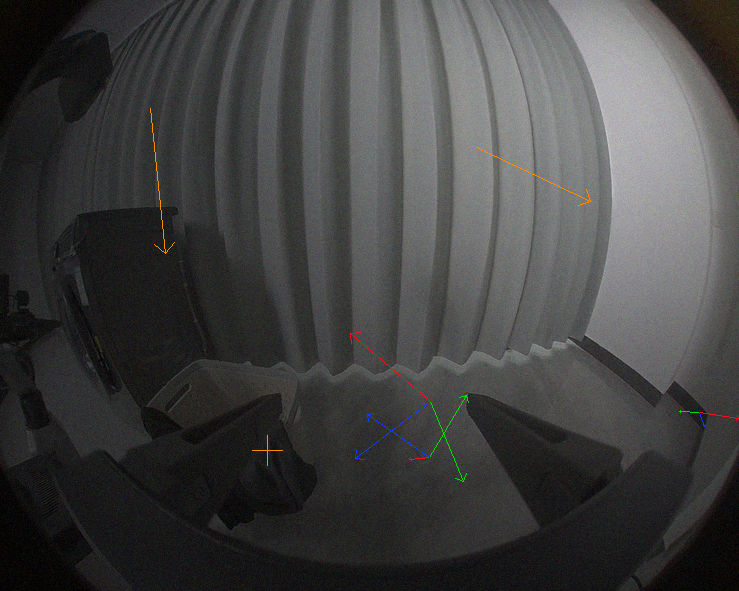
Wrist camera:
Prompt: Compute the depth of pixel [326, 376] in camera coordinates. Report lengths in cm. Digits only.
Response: 94.8

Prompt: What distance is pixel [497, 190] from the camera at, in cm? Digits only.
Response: 70.0

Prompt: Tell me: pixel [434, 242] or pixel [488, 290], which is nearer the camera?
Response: pixel [434, 242]

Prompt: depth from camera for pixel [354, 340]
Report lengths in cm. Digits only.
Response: 93.6

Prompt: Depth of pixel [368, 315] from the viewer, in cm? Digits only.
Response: 85.3

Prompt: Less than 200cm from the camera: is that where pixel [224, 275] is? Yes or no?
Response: yes

